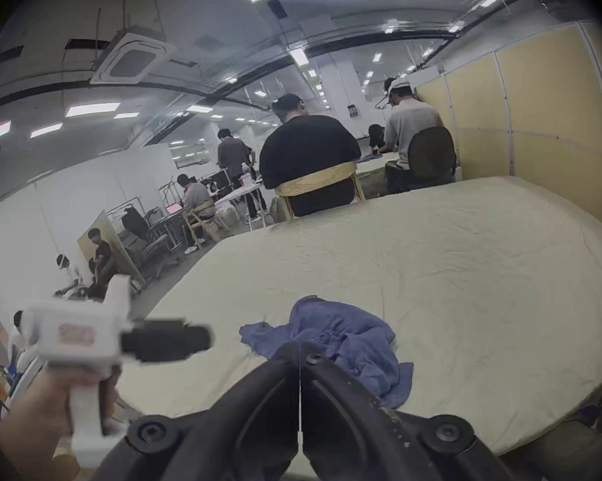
Which is more close to camera, the point at (160,295) or the point at (397,225)? Tell me briefly.
Answer:
It looks like the point at (397,225) is nearer.
Which is more close to camera, the point at (269,286) or the point at (438,93)? Tell me briefly.
Answer:
It looks like the point at (269,286) is nearer.
Which is more close to camera, the point at (327,154) or the point at (226,302)? Tell me briefly.
Answer:
It looks like the point at (226,302) is nearer.
what depth is the point at (468,120) at
Tell me briefly.
Answer:
Depth: 134.2 cm.
What is the direct line distance between the point at (397,225) and the point at (327,154)? Tell me briefly.
Answer:
Roughly 61.6 cm in a straight line.
Between the point at (468,120) and the point at (226,302), what's the distance? Tell me briefly.
Answer:
My estimate is 233.0 cm.
Give the 3D distance separating the point at (438,93) and the point at (160,295). Tell me briefly.
Answer:
I'd say 410.8 cm.
